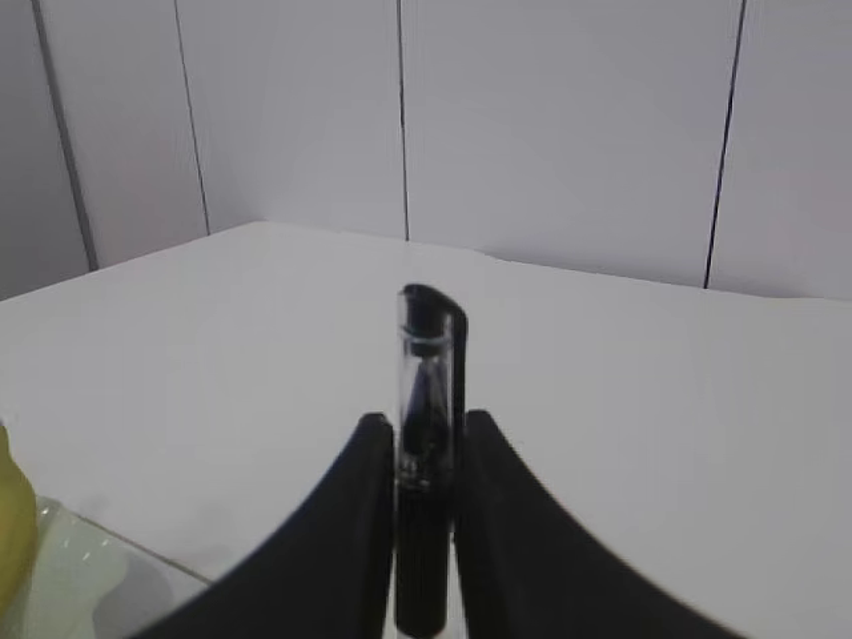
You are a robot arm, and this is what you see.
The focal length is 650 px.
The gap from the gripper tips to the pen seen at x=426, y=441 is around 1.3 cm.
